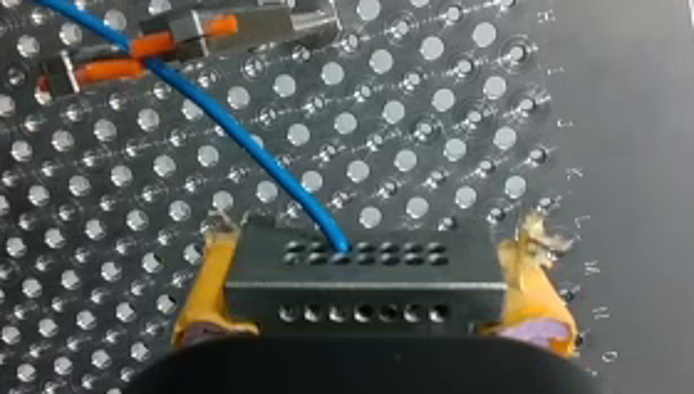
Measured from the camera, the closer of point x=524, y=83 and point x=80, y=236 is point x=524, y=83.
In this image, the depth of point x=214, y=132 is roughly 311 mm.
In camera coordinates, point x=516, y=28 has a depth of 281 mm.
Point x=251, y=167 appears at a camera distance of 313 mm.
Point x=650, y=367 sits 309 mm from the camera.
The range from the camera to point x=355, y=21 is 290 mm.
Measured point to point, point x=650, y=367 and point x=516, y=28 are 152 mm apart.
